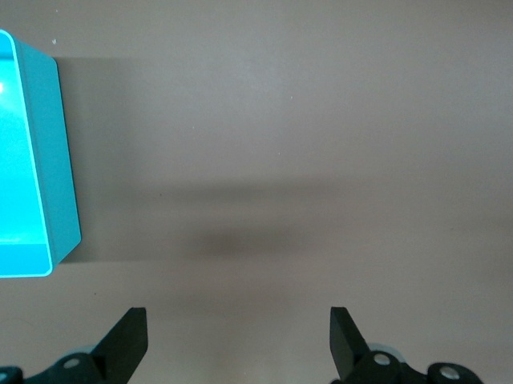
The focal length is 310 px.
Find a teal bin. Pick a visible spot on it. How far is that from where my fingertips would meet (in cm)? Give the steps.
Where the fingertips would meet: at (239, 312), depth ≈ 16.4 cm
Teal bin: at (30, 216), depth ≈ 52.5 cm
Ahead = object depth - fingertip depth = 52.5 - 16.4 = 36.1 cm
Right of the fingertips ≈ -37.9 cm
Down from the fingertips ≈ -2.6 cm
Total distance = √(ahead² + right² + down²) = √(36.1² + (-37.9)² + (-2.6)²) = 52.4 cm
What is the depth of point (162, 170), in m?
0.52
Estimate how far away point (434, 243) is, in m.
0.57
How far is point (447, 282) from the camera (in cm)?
59.3
